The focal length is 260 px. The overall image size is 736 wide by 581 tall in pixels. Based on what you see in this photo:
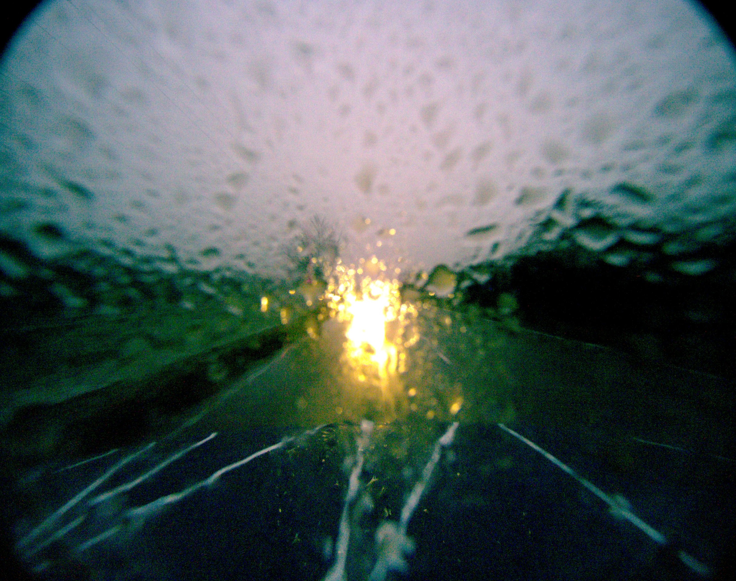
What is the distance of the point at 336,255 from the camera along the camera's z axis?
33949 millimetres

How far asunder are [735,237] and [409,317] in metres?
13.5

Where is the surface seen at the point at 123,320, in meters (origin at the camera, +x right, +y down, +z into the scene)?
(-45.99, 5.15, 48.43)

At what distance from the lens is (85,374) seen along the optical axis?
16.3 meters

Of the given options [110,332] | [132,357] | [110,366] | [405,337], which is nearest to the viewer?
[405,337]

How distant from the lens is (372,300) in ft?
65.6

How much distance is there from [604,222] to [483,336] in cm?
1015

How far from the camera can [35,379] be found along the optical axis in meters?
15.5

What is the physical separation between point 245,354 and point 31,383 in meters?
18.2

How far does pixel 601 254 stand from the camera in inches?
517

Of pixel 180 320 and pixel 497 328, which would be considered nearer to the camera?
pixel 497 328

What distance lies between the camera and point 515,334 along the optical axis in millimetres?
9084

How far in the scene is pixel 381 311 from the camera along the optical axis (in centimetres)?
2010

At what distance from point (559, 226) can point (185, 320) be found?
185ft

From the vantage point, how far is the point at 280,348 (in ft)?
25.5

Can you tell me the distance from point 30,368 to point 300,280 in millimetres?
21273

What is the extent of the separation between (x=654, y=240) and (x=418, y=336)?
11684 millimetres

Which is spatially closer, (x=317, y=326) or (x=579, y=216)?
(x=317, y=326)

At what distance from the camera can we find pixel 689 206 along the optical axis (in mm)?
9854

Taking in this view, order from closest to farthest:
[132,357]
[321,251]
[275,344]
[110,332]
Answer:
[275,344], [132,357], [321,251], [110,332]

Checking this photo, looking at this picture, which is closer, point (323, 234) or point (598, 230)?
point (598, 230)

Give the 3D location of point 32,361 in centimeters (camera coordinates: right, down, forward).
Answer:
(-2692, 545, 2067)

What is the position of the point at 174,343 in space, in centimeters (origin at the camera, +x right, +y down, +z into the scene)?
(-1984, 511, 2632)
